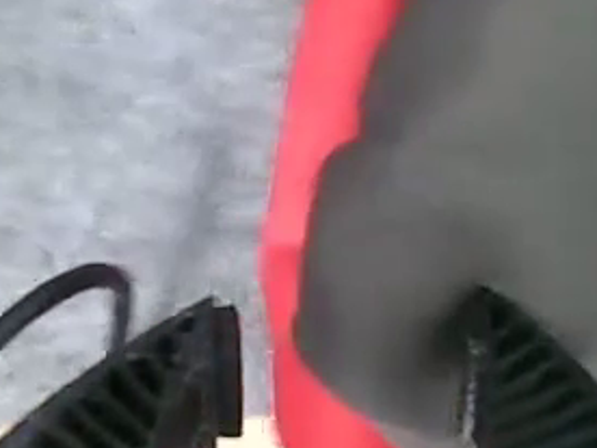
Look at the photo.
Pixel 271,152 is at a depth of 6 inches.
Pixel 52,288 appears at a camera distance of 6 inches.
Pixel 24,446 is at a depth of 4 inches.
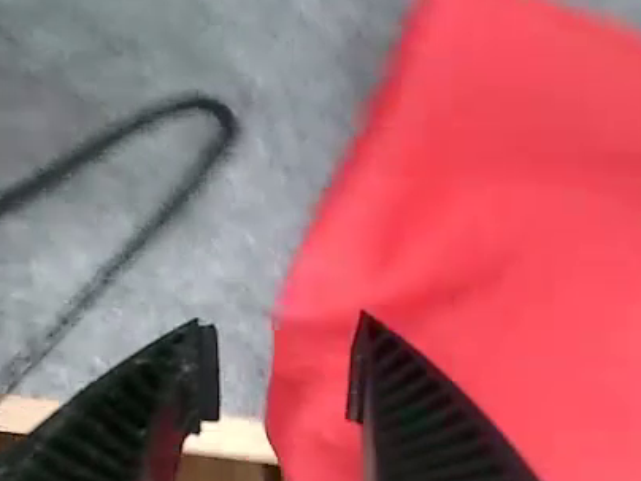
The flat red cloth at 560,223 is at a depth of 8 inches.
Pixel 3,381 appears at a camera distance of 8 inches.
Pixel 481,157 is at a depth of 7 inches.
